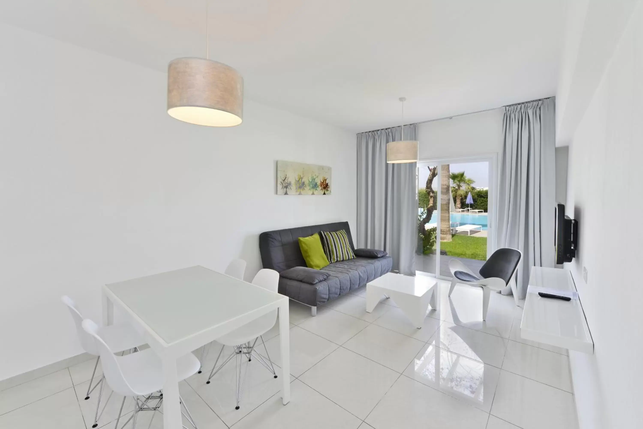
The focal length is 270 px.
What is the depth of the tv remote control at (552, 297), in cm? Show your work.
Edges: (538, 294), (571, 299)
Physical span across the view ≈ 26.0 cm
Span in pixels = √((571 - 538)² + (299 - 294)²) = 33 px
Depth = focal length · physical span / span in pixels = 270 · 26.0 / 33 = 212.7 cm
